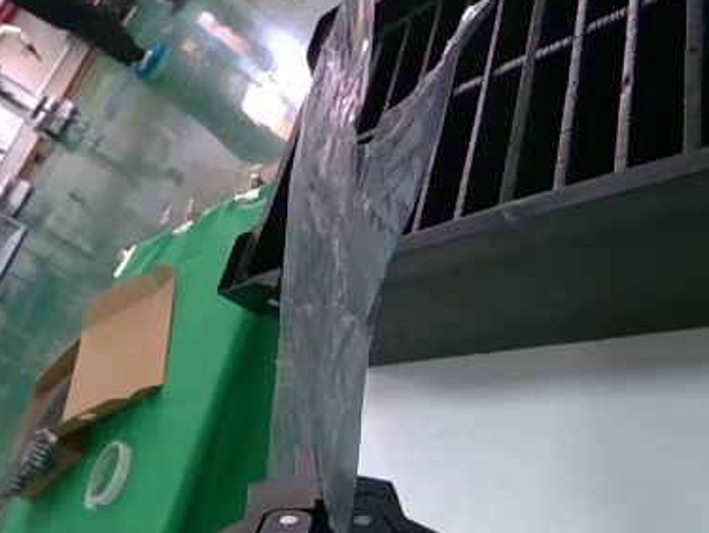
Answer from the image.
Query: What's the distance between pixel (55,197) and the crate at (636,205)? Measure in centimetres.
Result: 646.1
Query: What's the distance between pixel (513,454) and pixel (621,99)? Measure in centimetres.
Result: 25.7
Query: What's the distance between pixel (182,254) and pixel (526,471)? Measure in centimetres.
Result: 83.2
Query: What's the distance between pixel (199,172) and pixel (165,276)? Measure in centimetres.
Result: 263.1
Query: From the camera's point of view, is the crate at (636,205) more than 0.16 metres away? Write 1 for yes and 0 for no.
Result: 1
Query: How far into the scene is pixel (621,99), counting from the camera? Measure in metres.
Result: 0.443
